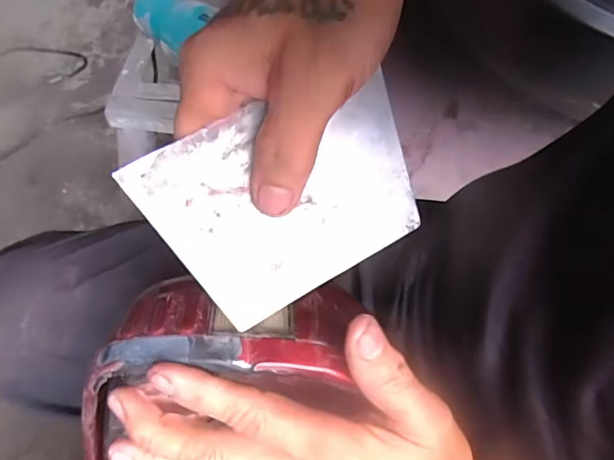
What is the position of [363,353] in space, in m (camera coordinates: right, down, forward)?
(0.024, 0.052, 0.210)

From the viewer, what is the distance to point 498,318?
0.966 feet

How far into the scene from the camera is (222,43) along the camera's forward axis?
183 millimetres

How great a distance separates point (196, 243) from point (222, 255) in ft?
0.043

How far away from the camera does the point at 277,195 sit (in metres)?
0.205

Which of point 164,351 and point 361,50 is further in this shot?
point 164,351

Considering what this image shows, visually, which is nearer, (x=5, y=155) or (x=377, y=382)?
(x=377, y=382)

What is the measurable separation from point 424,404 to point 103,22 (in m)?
1.219

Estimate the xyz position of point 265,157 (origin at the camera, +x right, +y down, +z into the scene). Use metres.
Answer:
(-0.017, -0.029, 0.197)

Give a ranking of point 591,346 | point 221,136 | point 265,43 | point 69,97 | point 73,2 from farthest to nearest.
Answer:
point 73,2
point 69,97
point 591,346
point 221,136
point 265,43

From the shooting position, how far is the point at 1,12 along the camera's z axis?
1.169 m

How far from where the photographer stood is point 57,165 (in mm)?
940

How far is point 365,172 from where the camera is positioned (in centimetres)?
22.8

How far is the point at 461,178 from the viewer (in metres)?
0.995

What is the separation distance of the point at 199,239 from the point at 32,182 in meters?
0.860

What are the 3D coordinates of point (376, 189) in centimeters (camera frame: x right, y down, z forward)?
(3.3, -1.9, 23.3)

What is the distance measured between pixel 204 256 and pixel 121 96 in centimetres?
41.3

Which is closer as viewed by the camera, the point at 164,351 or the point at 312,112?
the point at 312,112

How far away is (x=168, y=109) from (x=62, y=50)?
0.760 metres

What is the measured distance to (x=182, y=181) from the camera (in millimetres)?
201

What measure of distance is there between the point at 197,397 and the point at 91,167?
84.6 cm

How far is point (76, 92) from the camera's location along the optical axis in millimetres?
1046

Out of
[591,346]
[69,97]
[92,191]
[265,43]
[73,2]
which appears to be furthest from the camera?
[73,2]
